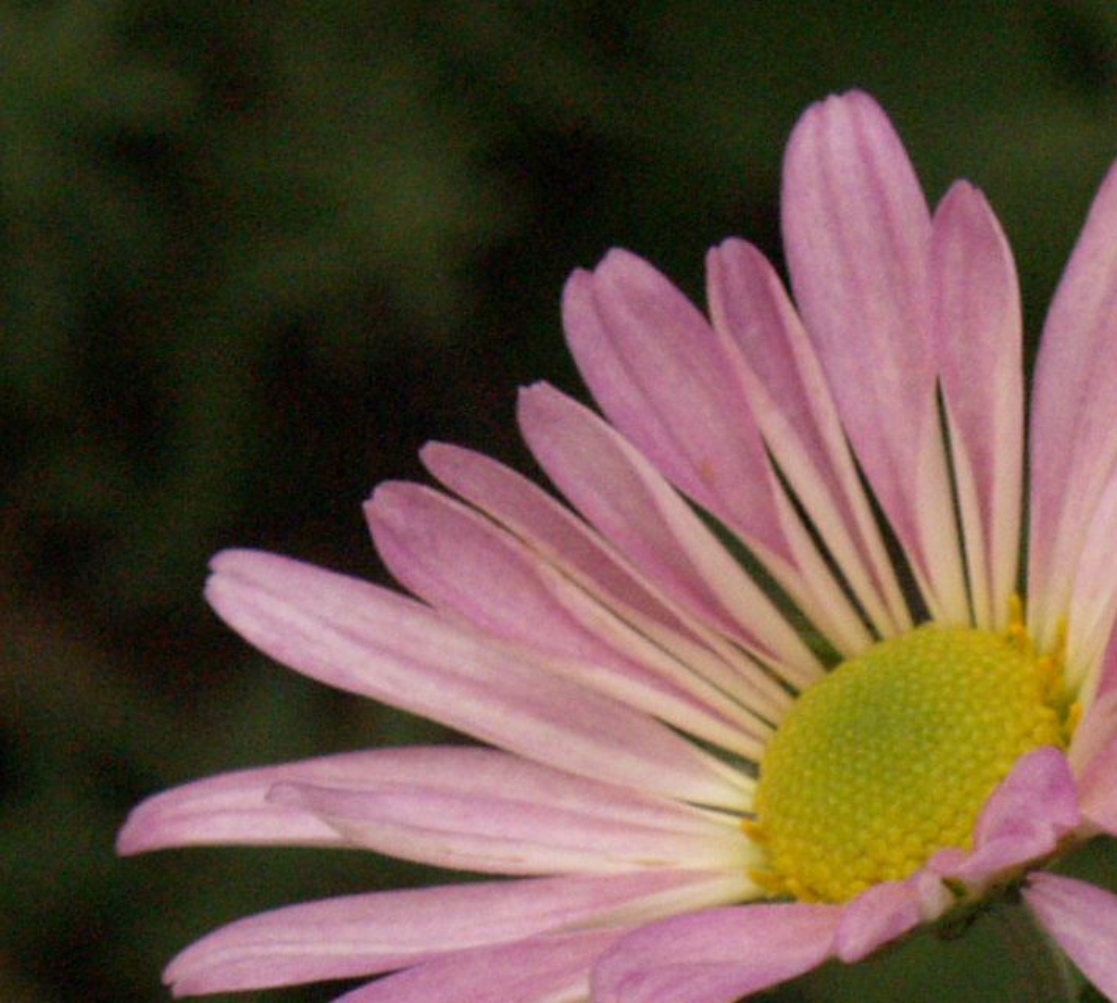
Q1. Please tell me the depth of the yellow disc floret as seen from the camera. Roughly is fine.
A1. about 13 centimetres

